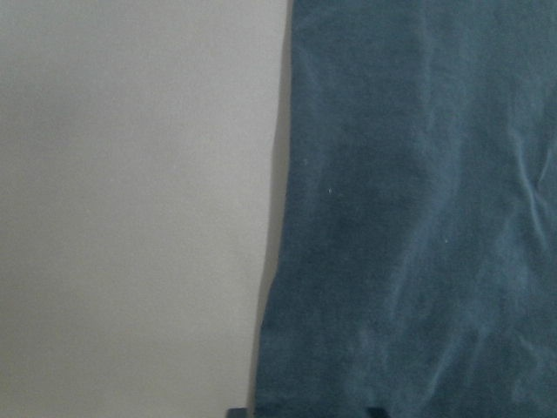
Q: Distance of point (x=100, y=24) from the lens?
A. 3.4 inches
B. 6.8 inches
A: B.
Q: Could you tell me how far apart point (x=186, y=165) and point (x=248, y=117) really are?
A. 0.7 inches
B. 5.8 inches
C. 2.9 inches
D. 1.4 inches
A: D.
Q: Okay, point (x=19, y=223) versus point (x=248, y=117): which one's closer to the camera?
A. point (x=19, y=223)
B. point (x=248, y=117)
A: A.
